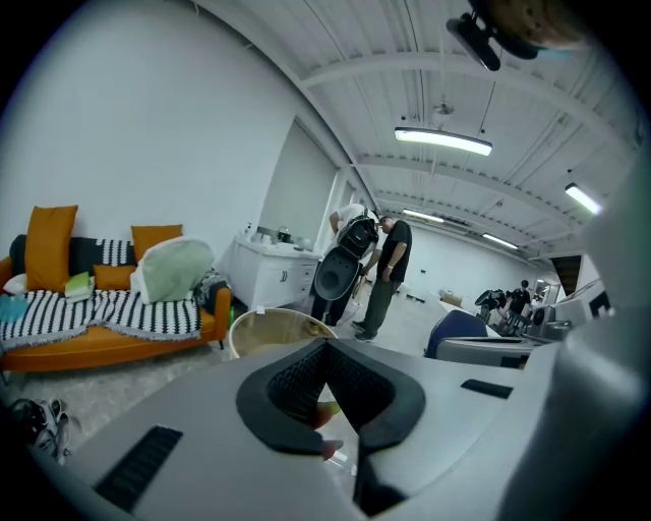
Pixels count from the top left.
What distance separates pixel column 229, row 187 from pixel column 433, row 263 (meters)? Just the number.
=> 5.62
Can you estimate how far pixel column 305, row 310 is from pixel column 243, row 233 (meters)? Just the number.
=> 1.31
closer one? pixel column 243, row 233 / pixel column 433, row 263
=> pixel column 243, row 233
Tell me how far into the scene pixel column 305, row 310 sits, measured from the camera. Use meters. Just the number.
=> 2.10
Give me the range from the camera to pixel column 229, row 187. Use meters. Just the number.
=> 1.20
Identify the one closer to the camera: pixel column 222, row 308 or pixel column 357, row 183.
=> pixel column 222, row 308
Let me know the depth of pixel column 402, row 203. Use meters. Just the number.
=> 3.90
